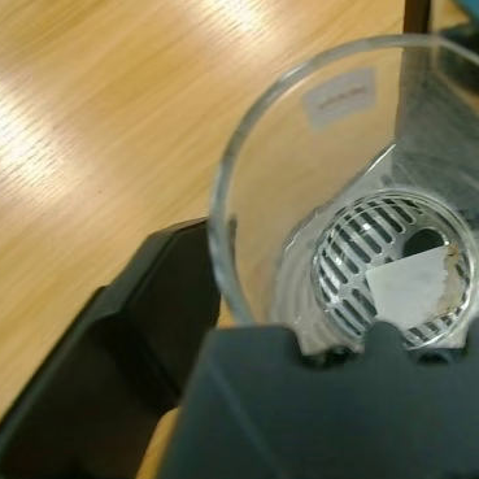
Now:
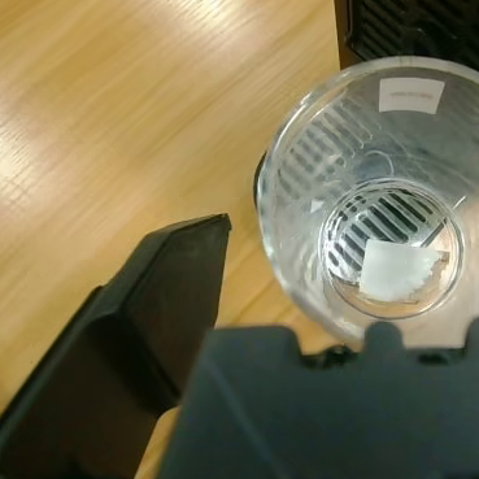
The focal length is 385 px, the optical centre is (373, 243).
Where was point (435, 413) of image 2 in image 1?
on the gripper
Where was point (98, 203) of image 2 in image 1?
[115, 261]
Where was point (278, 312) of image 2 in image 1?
hidden
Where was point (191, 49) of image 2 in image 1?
[227, 92]
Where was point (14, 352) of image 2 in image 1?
hidden
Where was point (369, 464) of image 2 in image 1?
on the gripper
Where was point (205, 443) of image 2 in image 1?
on the gripper
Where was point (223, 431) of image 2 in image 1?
on the gripper
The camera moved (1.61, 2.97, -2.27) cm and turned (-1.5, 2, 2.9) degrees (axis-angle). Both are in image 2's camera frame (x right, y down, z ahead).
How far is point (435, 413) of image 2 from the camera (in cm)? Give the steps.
Same point in image 1: it moves with the camera, so can't triangulate
Depth ≈ 4.6 cm
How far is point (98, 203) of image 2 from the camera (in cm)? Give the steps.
Same point in image 1: (115, 261)
Lens distortion: small
Corrected for the turn = (115, 261) rotated by (1.5, -2, -2.9) degrees = (96, 265)
Disparity in y = 265 - 203 = 62 px
Pixels from centre = 265 - 243 = 22 px
Depth = (focal length * move down - pixels from centre * move ahead) / disparity = (385 * 2.97 - 22 * (-2.27)) / 62 = (1143.45 - (-49.94)) / 62 = 1193.39 / 62 = 19.2 cm
